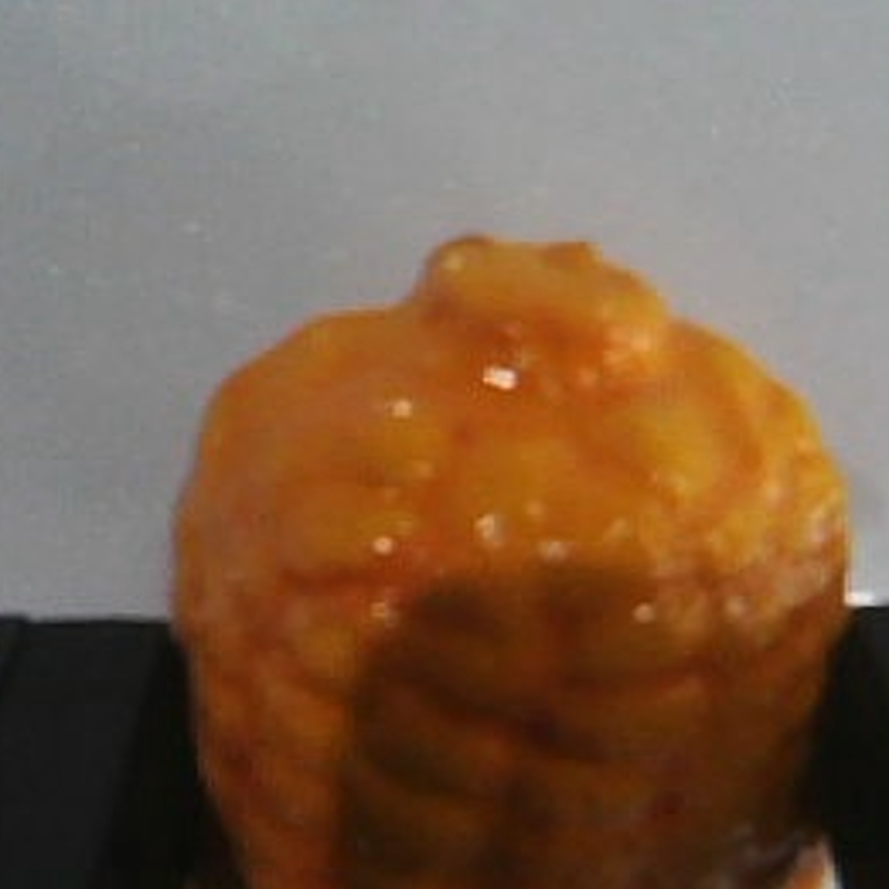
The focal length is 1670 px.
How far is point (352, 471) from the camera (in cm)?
9.7
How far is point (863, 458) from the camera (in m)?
0.137
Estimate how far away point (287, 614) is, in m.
0.096
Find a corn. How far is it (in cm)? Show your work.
Location: (512, 543)
Opposite edges: (194, 688), (814, 693)
Span in pixels = sqrt((814 - 194)**2 + (693 - 688)**2) = 620 px
True span ~ 3.8 cm
Distance from the camera = focal length * true span / span in pixels = 1670 * 3.8 / 620 = 10.2 cm
